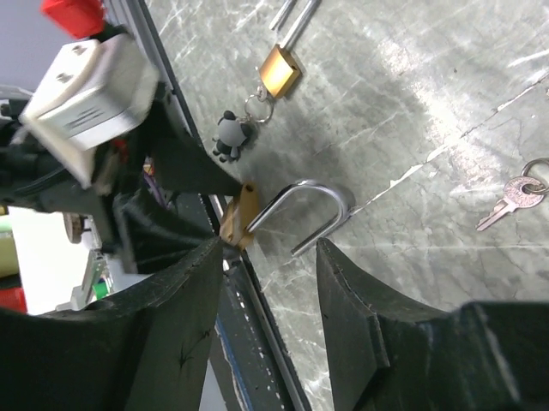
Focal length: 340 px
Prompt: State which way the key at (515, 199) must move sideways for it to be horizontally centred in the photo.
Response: left

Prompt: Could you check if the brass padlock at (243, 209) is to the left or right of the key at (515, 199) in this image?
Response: left

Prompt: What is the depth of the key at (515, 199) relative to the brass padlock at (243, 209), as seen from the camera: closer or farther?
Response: closer

